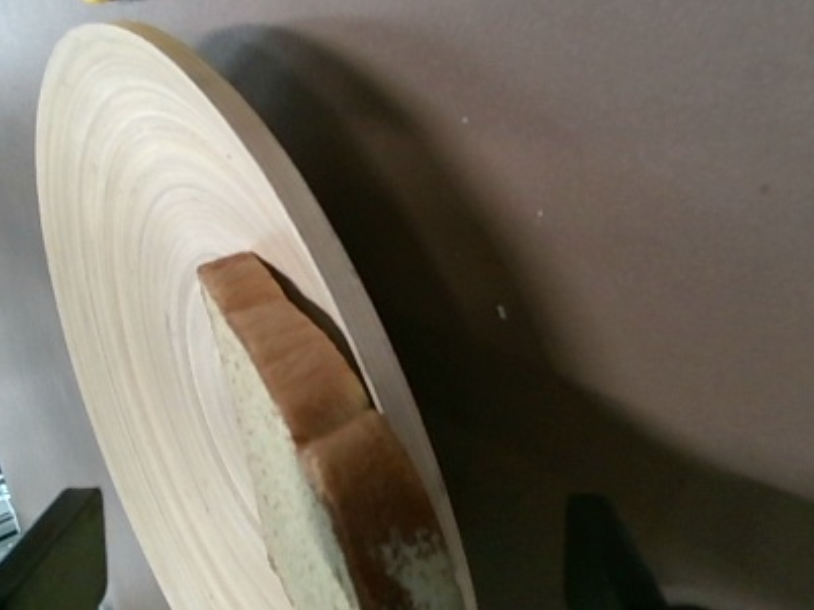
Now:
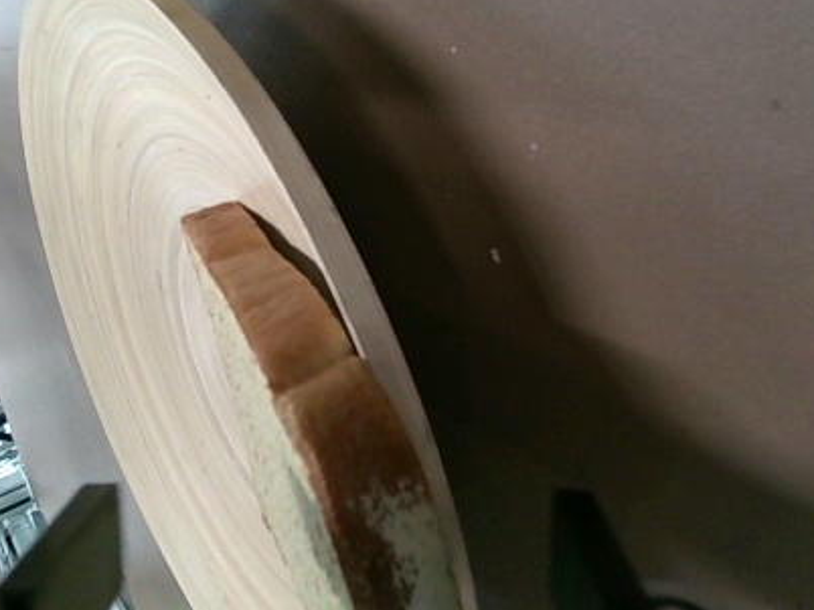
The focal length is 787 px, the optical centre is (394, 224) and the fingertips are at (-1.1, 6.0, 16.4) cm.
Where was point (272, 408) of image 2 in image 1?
[293, 459]
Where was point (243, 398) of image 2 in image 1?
[257, 443]
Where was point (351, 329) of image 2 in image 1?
[369, 384]
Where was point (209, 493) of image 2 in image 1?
[211, 531]
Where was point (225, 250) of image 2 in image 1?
[242, 301]
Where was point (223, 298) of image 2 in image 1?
[242, 350]
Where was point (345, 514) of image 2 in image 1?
[366, 563]
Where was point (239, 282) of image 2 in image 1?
[259, 335]
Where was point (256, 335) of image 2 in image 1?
[278, 388]
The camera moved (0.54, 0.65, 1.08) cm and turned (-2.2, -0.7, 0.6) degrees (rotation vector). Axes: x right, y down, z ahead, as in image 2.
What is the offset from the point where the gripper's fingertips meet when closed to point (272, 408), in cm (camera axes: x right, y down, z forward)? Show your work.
Match in image 1: (293, 459)
Lens distortion: small
With the camera's turn undone = (293, 459) rotated by (2.2, 0.7, -0.6) degrees = (306, 427)
Disparity in x = 306 − 272 = 34 px
Pixels from centre = 306 − 394 = -88 px
Depth = (focal length × move right − pixels from centre × move ahead) ÷ disparity = (787 × 0.54 − (-88) × 1.08) ÷ 34 = (424.98 − (-95.04)) ÷ 34 = 520.02 ÷ 34 = 15.3 cm
Right of the camera = (x − centre x) × depth ÷ focal length = (272 − 394) × 15.3 ÷ 787 = -2.4 cm
Down from the camera = (y − centre y) × depth ÷ focal length = (408 − 224) × 15.3 ÷ 787 = 3.6 cm
Offset = (right, down, depth) − fingertips = (-2.4, 3.6, 15.3) − (-1.1, 6.0, 16.4) = (-1.3, -2.4, -1.1) cm
If I closed now, would that point be between the fingertips? no
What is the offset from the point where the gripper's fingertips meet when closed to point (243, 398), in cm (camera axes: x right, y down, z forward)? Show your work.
Match in image 1: (257, 443)
Lens distortion: small
With the camera's turn undone = (257, 443) rotated by (2.2, 0.7, -0.6) degrees = (270, 412)
Disparity in x = 270 − 243 = 27 px
Pixels from centre = 270 − 394 = -124 px
Depth = (focal length × move right − pixels from centre × move ahead) ÷ disparity = (787 × 0.54 − (-124) × 1.08) ÷ 27 = (424.98 − (-133.92)) ÷ 27 = 558.9 ÷ 27 = 20.7 cm
Right of the camera = (x − centre x) × depth ÷ focal length = (243 − 394) × 20.7 ÷ 787 = -4.0 cm
Down from the camera = (y − centre y) × depth ÷ focal length = (398 − 224) × 20.7 ÷ 787 = 4.6 cm
Offset = (right, down, depth) − fingertips = (-4.0, 4.6, 20.7) − (-1.1, 6.0, 16.4) = (-2.9, -1.4, 4.3) cm
If I closed now, would that point be between the fingertips? no
